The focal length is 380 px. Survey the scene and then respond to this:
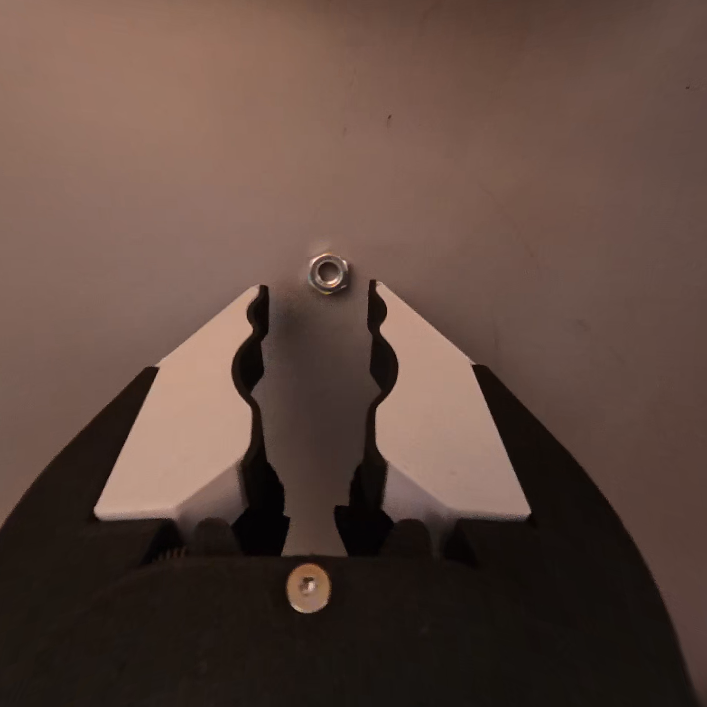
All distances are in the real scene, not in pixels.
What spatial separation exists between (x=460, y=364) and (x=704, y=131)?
158mm

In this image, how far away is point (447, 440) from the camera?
0.078 meters

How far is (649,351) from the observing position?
7.57 inches

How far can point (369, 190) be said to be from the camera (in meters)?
0.154

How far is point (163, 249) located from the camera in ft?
0.503

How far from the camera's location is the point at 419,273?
0.553ft

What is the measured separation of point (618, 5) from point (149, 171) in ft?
0.613

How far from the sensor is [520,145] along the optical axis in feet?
0.503

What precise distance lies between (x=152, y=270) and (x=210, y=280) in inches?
1.00

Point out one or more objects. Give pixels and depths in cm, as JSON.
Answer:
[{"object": "grey table", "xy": [309, 88], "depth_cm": 13.7}, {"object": "small silver hex nut", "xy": [327, 274], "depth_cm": 16.4}]

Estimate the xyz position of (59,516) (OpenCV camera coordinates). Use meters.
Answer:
(-0.048, 0.027, 0.061)

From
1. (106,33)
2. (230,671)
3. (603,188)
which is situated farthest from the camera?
(603,188)

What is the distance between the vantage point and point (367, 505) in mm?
208

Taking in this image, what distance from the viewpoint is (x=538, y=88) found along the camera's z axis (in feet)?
0.479

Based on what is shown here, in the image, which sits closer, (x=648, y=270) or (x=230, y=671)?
(x=230, y=671)

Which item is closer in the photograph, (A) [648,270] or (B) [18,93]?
(B) [18,93]

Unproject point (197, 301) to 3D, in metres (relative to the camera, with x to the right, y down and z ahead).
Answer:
(-0.070, -0.024, 0.163)

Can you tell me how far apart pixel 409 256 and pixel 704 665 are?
31.9 cm
